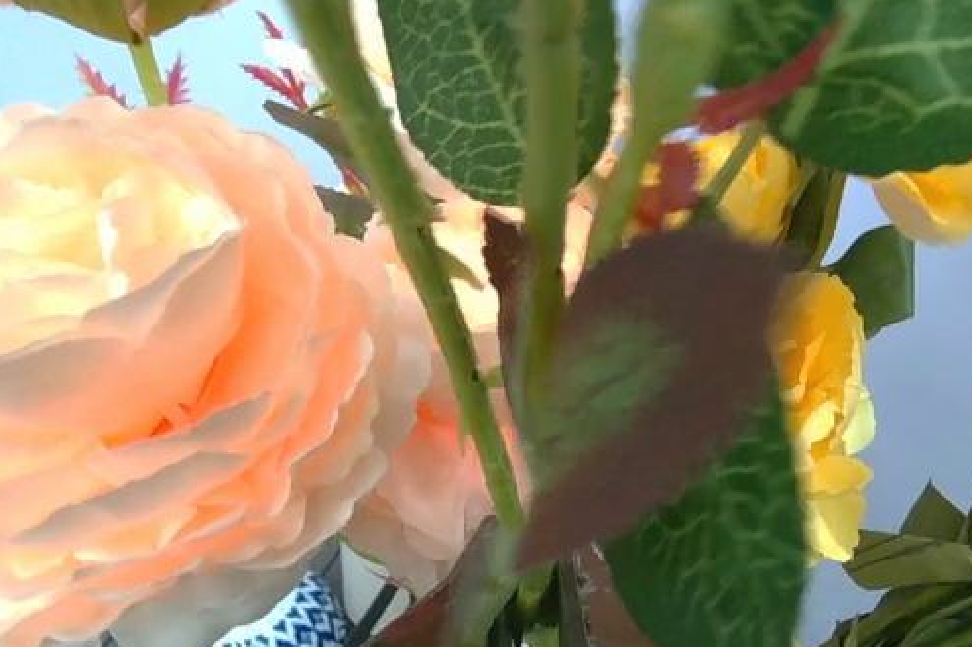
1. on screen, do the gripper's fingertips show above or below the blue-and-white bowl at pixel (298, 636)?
above
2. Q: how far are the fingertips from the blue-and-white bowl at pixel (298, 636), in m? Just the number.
0.377
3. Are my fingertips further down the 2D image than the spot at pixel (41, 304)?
yes
